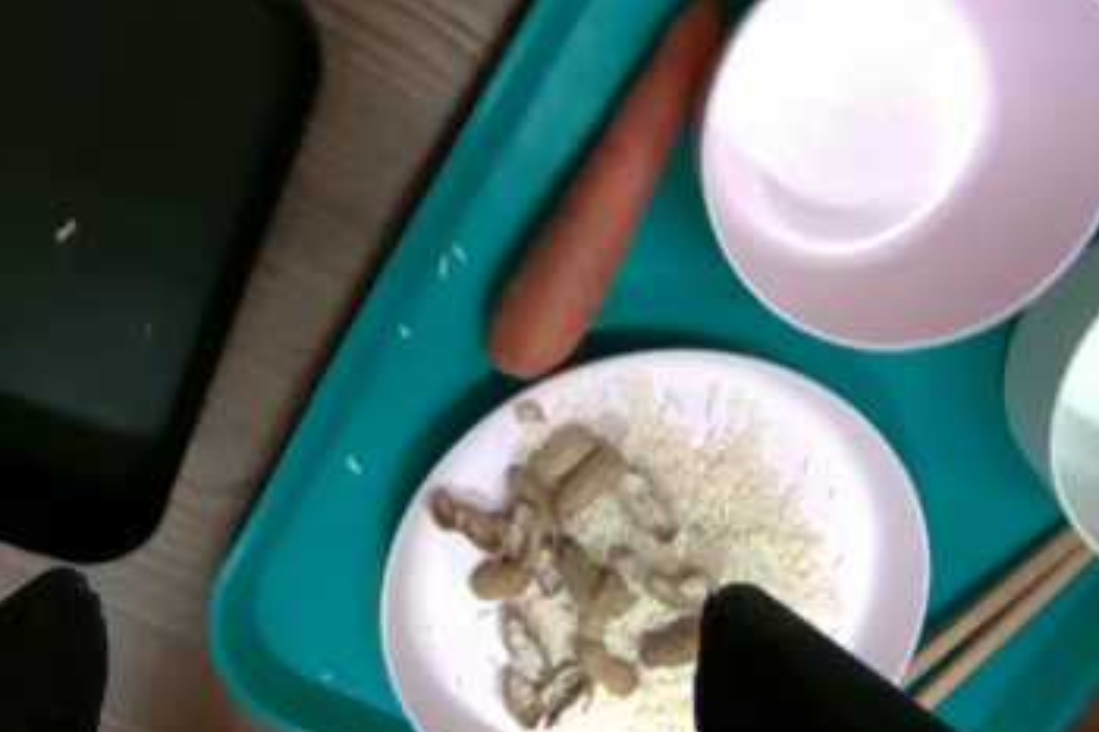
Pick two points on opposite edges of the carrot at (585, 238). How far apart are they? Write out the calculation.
Physical size ~ 12.5 cm
Edges: (512, 371), (716, 3)
Size in the image = sqrt((716 - 512)**2 + (371 - 3)**2) = 421 px
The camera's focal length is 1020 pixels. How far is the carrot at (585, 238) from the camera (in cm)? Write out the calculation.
Depth = focal length * physical size / size in the image = 1020 * 12.5 / 421 = 30.3 cm
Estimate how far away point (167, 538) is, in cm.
35.4
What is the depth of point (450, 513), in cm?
34.7
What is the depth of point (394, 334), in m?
0.34
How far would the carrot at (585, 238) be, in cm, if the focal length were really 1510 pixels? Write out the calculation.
Depth = focal length * physical size / size in the image = 1510 * 12.5 / 421 = 44.8 cm
